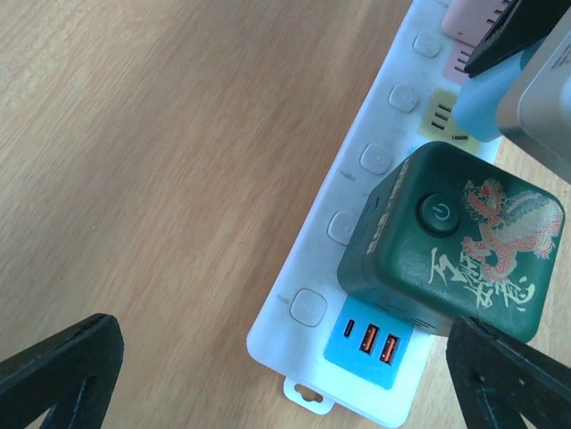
[request] Guess how far the surface at (x=426, y=242) is from the lens.
[reply] 111 millimetres
[request] Guess how far the surface at (x=32, y=412) is from the lens.
[reply] 64 millimetres
[request] Guess how far the surface at (x=406, y=209) is from the lens.
[reply] 114 millimetres
[request] Guess how far the surface at (x=397, y=123) is from the lens.
[reply] 189 millimetres
[request] Guess how far the surface at (x=185, y=407) is from the lens.
[reply] 172 millimetres
[request] Guess how far the surface at (x=151, y=62) is from the lens.
[reply] 224 millimetres
[request] Under 410 millimetres from the camera, the surface at (x=205, y=96)?
[reply] Yes
[request] Could you tell me how far apart the surface at (x=32, y=412) and the surface at (x=205, y=96) really are?
[reply] 191 millimetres
